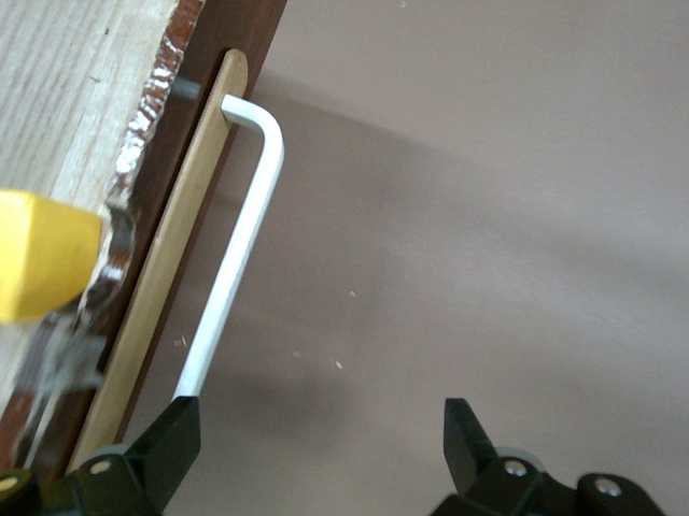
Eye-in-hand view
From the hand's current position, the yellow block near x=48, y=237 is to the left.
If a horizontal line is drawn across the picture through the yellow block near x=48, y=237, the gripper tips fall below it.
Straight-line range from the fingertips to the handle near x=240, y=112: 13 centimetres.
